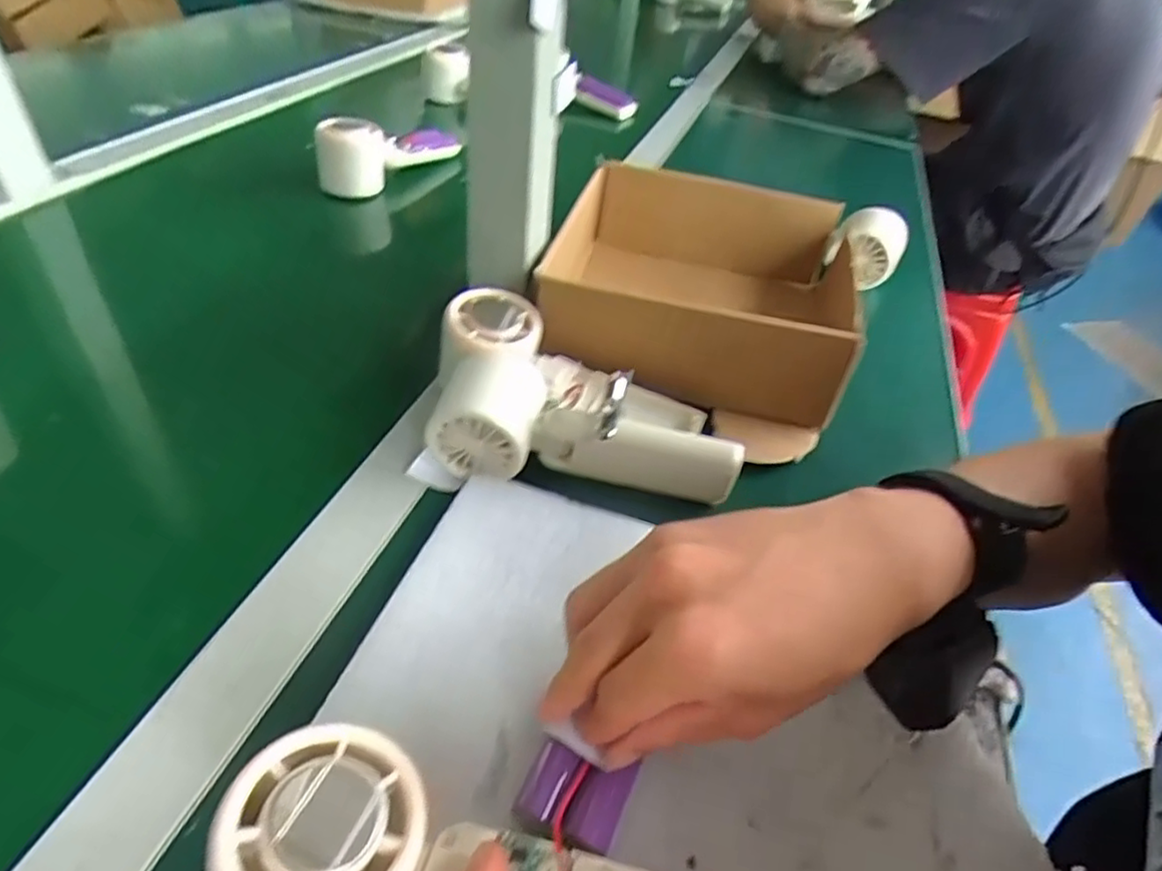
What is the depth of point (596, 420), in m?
0.346
